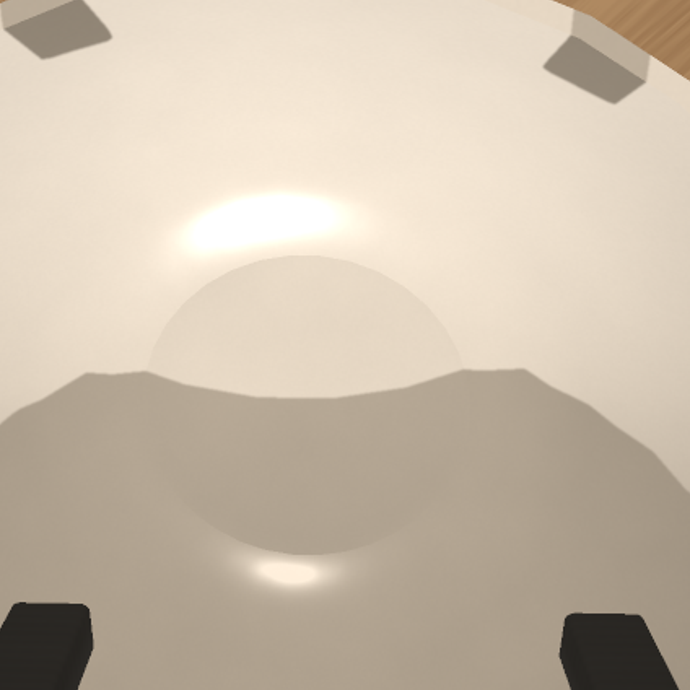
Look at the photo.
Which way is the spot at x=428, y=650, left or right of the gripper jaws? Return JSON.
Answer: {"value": "right"}
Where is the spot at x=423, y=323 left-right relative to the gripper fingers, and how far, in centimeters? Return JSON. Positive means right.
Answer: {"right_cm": 2.2}
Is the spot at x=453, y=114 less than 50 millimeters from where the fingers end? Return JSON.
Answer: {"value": false}
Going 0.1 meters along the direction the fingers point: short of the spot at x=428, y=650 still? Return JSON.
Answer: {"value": false}
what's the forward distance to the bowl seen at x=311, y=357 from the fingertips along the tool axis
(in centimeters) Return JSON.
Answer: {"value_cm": 9.2}
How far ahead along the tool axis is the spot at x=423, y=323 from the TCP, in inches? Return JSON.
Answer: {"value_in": 3.6}
